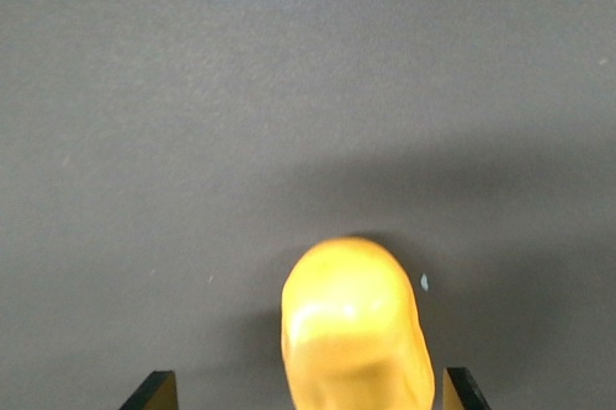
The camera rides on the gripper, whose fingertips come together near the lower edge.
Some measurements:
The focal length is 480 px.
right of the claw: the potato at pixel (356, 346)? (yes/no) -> Yes
